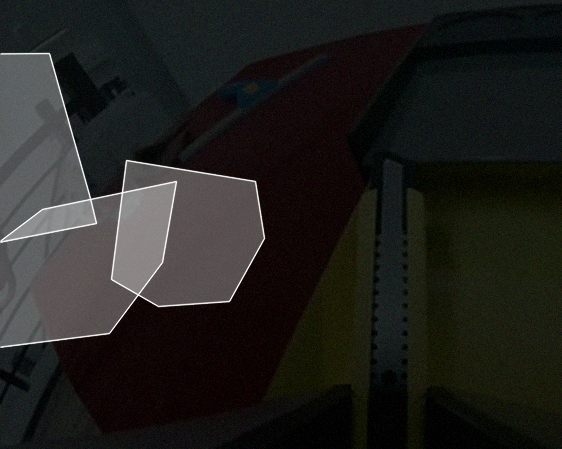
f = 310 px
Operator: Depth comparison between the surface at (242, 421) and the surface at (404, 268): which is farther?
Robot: the surface at (404, 268)
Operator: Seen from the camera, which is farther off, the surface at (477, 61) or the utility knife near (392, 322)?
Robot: the surface at (477, 61)
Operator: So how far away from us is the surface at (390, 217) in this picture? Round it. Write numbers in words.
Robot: four inches
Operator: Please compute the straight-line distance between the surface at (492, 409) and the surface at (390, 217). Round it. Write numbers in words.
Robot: three inches
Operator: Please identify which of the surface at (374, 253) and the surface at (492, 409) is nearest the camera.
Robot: the surface at (492, 409)
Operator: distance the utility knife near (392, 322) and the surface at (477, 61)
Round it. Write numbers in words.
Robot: nine inches
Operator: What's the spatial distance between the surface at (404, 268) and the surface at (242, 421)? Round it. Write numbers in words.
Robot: three inches
